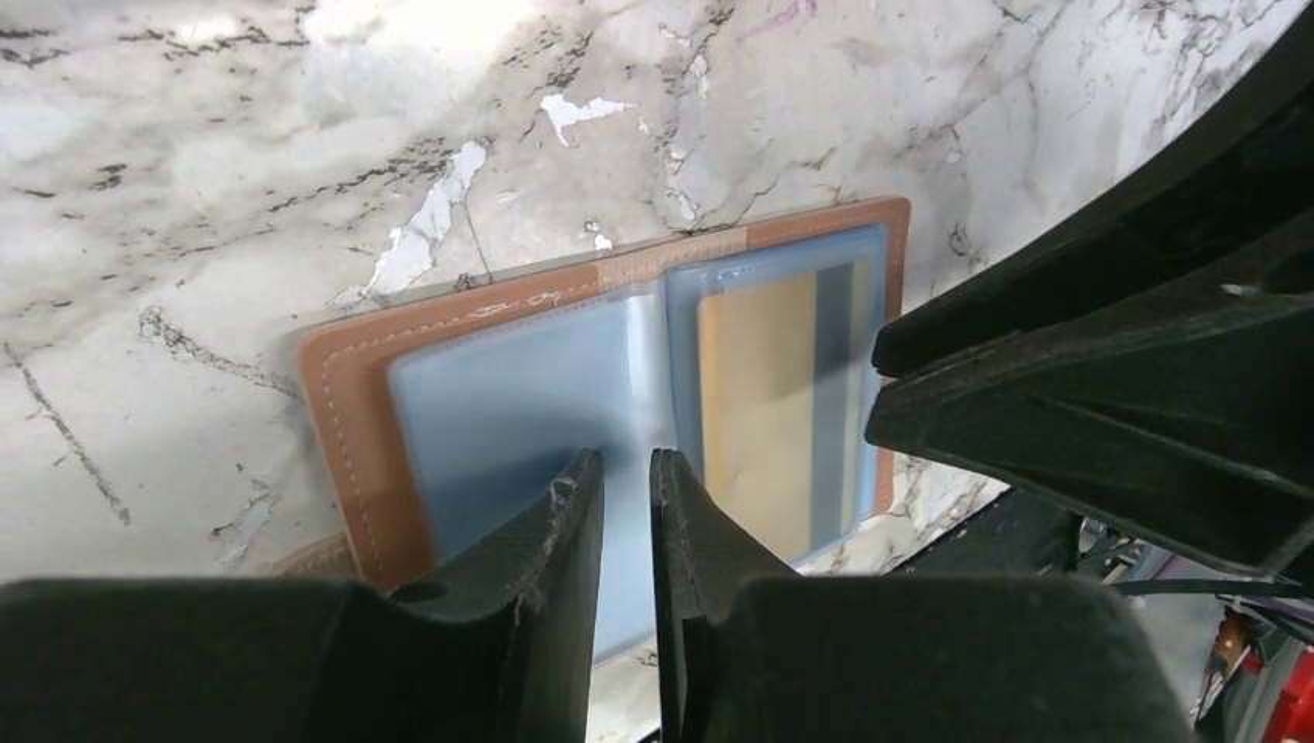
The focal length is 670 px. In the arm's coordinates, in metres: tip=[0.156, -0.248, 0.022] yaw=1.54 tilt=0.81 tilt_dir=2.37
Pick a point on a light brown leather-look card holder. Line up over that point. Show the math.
Light brown leather-look card holder: pixel (349, 349)
Spot straight below the gripper: (610, 451)
Gap right in the picture ≈ -0.053 m
Gap up in the picture ≈ 0.032 m
Picture right, in the arm's axes = (cos(yaw), sin(yaw)) = (cos(1.54), sin(1.54)) = (0.031, 1.000)
Picture up, in the arm's axes = (-sin(yaw), cos(yaw)) = (-1.000, 0.031)
Move = gap right * picture right + gap up * picture up = -0.053 * (0.031, 1.000) + 0.032 * (-1.000, 0.031) = (-0.034, -0.052) m
Goal = tip + move = (0.156, -0.248) + (-0.034, -0.052) = (0.122, -0.300) m
Distance to move = sqrt((-0.034)^2 + (-0.052)^2) = 0.062 m
Lined up before the move (within 0.02 m)? 0.062 >= 0.02, so no
